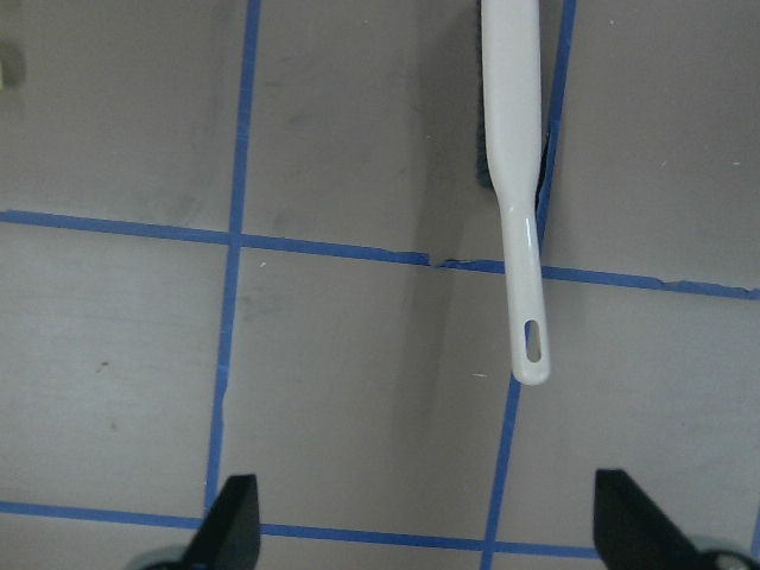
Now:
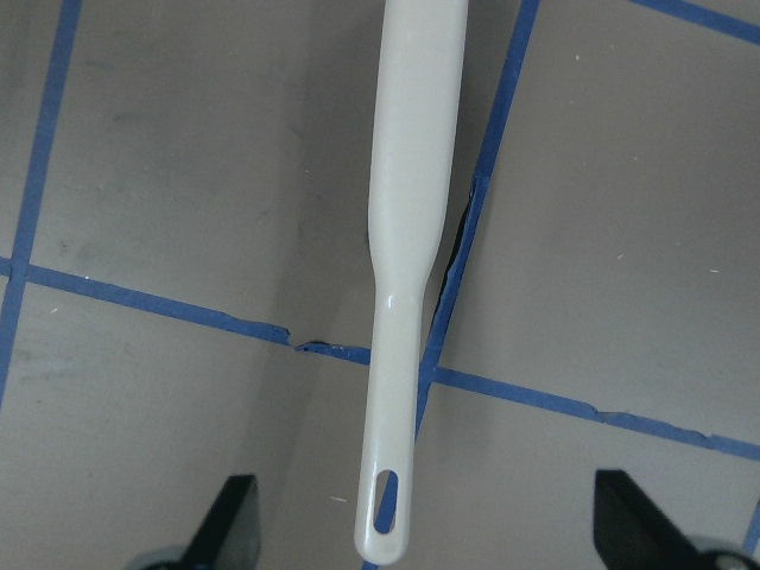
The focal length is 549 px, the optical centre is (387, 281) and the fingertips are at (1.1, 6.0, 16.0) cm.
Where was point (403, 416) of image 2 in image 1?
[534, 285]
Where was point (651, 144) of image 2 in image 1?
[674, 75]
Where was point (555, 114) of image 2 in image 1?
[600, 66]
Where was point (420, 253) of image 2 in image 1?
[529, 174]
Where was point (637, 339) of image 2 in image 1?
[684, 224]
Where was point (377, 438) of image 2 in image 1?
[519, 301]
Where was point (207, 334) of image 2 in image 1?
[371, 266]
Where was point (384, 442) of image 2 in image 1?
[524, 303]
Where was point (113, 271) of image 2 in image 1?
[300, 230]
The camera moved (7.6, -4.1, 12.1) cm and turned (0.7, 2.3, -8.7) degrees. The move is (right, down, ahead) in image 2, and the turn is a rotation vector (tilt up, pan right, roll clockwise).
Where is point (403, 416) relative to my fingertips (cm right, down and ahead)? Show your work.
Match in image 1: (534, 285)
Lens distortion: small
Without the rotation = (534, 285) rotated by (-0.7, -2.3, 8.7) degrees = (508, 312)
Disparity in x = 508 − 403 = 105 px
Pixels from centre = 508 − 387 = 121 px
Depth = (focal length × move right − pixels from centre × move ahead) / disparity = (549 × 7.6 − 121 × 12.1) / 105 = (4172.4 − 1464.1) / 105 = 2708.3 / 105 = 25.8 cm
Right of the camera = (x − centre x) × depth / focal length = (403 − 387) × 25.8 / 549 = 0.8 cm
Down from the camera = (y − centre y) × depth / focal length = (416 − 281) × 25.8 / 549 = 6.3 cm
Offset = (right, down, depth) − fingertips = (0.8, 6.3, 25.8) − (1.1, 6.0, 16.0) = (-0.3, 0.3, 9.8) cm
Between the fingers? no
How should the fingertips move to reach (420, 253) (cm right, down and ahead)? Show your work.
Match in image 1: (529, 174)
Lens distortion: small
Without the rotation = (529, 174) rotated by (-0.7, -2.3, 8.7) degrees = (519, 203)
Disparity in x = 519 − 420 = 99 px
Pixels from centre = 519 − 387 = 132 px
Depth = (focal length × move right − pixels from centre × move ahead) / disparity = (549 × 7.6 − 132 × 12.1) / 99 = (4172.4 − 1597.2) / 99 = 2575.2 / 99 = 26.0 cm
Right of the camera = (x − centre x) × depth / focal length = (420 − 387) × 26.0 / 549 = 1.6 cm
Down from the camera = (y − centre y) × depth / focal length = (253 − 281) × 26.0 / 549 = -1.3 cm
Offset = (right, down, depth) − fingertips = (1.6, -1.3, 26.0) − (1.1, 6.0, 16.0) = (0.5, -7.3, 10.0) cm
Between the fingers? no
